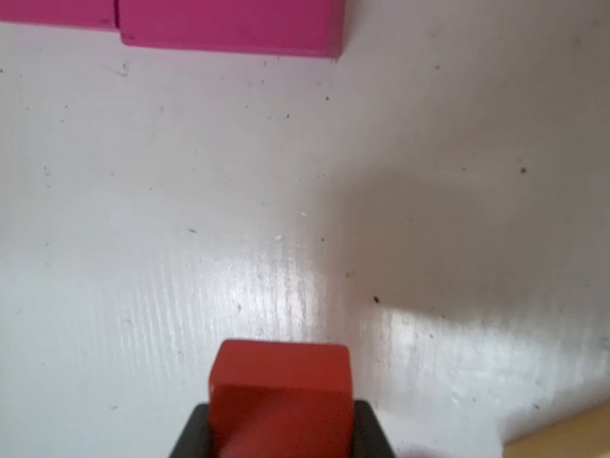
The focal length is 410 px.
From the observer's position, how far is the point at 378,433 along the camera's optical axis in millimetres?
89

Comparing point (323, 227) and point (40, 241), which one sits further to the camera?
point (40, 241)

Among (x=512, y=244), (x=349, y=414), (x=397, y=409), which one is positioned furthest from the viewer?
(x=397, y=409)

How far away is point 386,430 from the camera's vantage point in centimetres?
13.8

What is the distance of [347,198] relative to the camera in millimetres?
119

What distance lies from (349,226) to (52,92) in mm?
111

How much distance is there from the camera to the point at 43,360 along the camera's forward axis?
0.565ft

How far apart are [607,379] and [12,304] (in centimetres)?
21.2

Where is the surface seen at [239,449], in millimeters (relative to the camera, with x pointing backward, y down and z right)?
(-89, 44, -14)

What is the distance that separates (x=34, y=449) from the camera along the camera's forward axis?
0.190 metres

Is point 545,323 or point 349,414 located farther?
point 545,323

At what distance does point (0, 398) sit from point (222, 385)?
0.556 ft

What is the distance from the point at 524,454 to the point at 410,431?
31 millimetres

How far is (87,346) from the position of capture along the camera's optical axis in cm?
16.2

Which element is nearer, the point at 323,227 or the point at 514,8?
the point at 514,8

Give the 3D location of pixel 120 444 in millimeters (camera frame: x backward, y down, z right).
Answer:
(-173, 85, -79)

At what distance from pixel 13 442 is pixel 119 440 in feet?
0.221

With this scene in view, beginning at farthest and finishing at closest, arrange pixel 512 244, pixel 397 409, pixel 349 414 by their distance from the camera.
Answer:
pixel 397 409, pixel 512 244, pixel 349 414

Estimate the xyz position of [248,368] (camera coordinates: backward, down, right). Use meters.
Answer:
(-0.090, 0.028, -0.013)

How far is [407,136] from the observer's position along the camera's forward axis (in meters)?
0.110

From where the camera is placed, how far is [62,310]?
0.527ft

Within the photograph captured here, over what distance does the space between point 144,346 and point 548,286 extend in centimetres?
13.4

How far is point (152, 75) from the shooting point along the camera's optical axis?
0.397 ft
